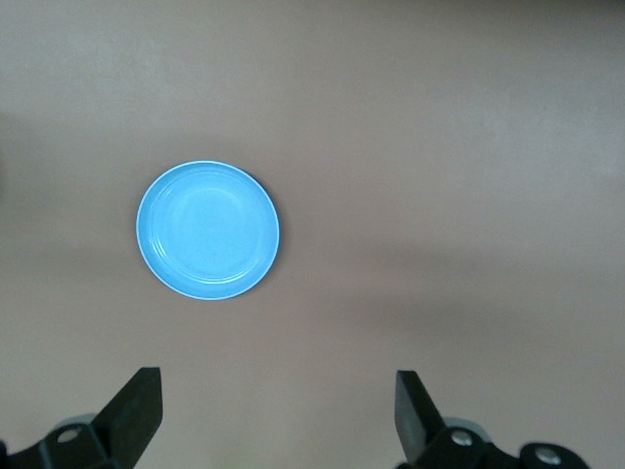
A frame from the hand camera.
The plate located at (x=208, y=230) sits five hundred sixty-three millimetres from the camera.
From the lens, the surface at (x=216, y=392) is about six hundred twenty millimetres away.
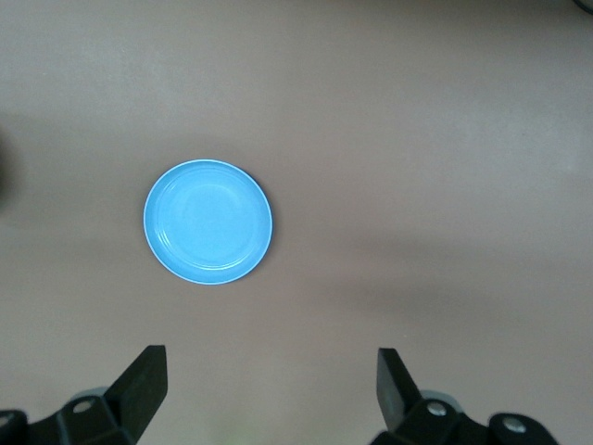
The light-blue plate located at (x=208, y=222) sits five hundred sixty-five millimetres from the camera.
From the lens, the surface at (x=320, y=403) is about six hundred thirty-six millimetres away.
